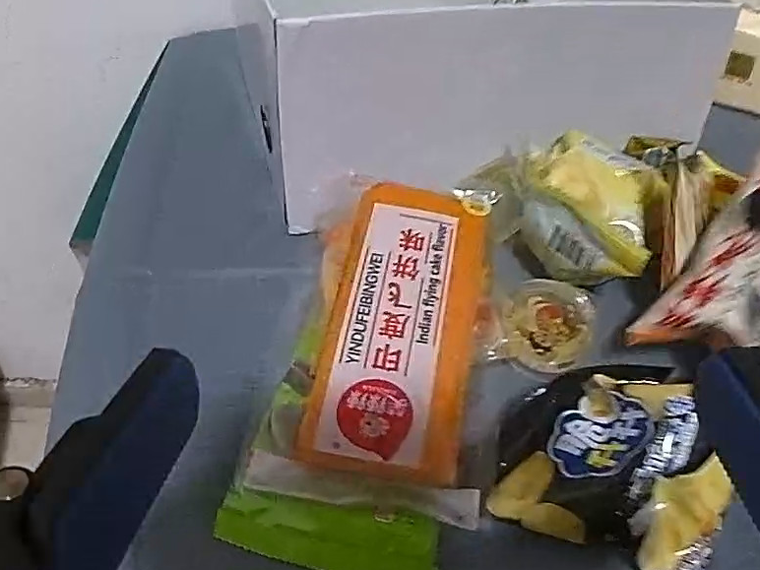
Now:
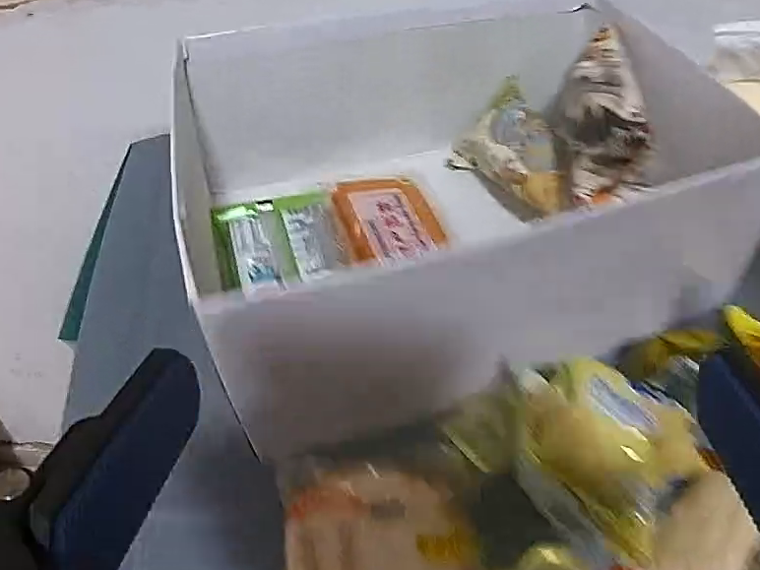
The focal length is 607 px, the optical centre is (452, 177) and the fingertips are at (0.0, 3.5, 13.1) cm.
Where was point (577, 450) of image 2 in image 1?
[572, 178]
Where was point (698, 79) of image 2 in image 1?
out of view
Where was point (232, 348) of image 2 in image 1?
[300, 68]
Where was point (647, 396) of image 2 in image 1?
[627, 153]
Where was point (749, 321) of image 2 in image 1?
[709, 163]
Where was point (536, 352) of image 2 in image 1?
[531, 143]
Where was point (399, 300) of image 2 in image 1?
[428, 43]
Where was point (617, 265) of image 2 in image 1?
[596, 65]
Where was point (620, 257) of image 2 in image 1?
[598, 57]
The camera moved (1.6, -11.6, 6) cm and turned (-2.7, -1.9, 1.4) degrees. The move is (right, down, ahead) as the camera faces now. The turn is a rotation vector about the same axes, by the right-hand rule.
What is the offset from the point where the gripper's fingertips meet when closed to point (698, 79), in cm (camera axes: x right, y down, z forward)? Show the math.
Match in image 1: out of view, so can't triangulate
Depth by eye ~ 33.4 cm
Right of the camera ~ 14.5 cm
Down from the camera ~ -5.8 cm
From the fingertips = (right, down, depth) - fingertips = (14.5, -5.8, 33.4) - (0.0, 3.5, 13.1) = (14.5, -9.3, 20.3) cm
Is that point where the fingertips would close? no
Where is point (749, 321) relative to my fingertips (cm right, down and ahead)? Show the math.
Match in image 1: (709, 163)
Lens distortion: too large to triangulate
Depth by eye ~ 32.1 cm
Right of the camera ~ 17.6 cm
Down from the camera ~ 8.5 cm
From the fingertips = (right, down, depth) - fingertips = (17.6, 8.5, 32.1) - (0.0, 3.5, 13.1) = (17.6, 5.0, 19.0) cm
Is that point where the fingertips would close? no
